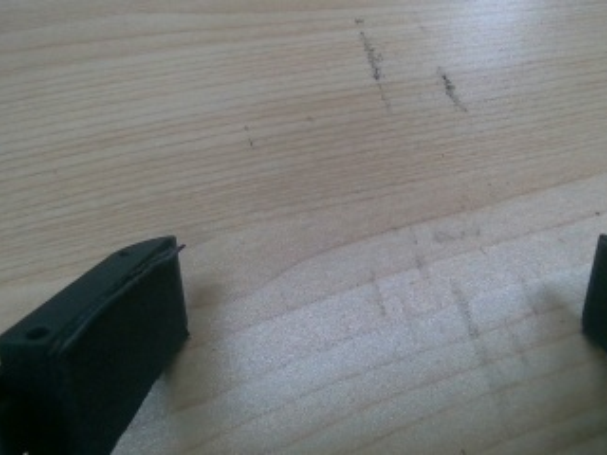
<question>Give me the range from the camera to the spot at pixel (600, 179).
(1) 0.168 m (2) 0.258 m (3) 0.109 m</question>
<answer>(3)</answer>
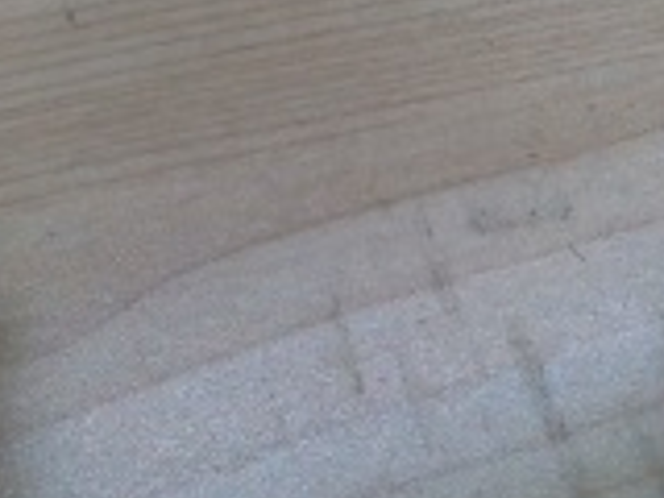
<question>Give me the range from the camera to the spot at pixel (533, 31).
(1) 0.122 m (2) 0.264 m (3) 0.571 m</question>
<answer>(1)</answer>
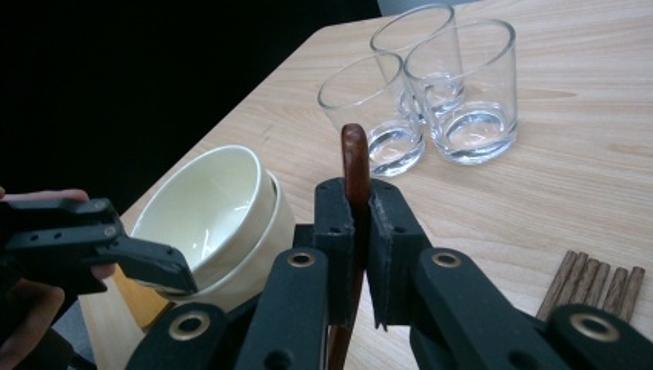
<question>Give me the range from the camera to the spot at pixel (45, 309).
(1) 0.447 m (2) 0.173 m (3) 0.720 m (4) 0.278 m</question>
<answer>(2)</answer>
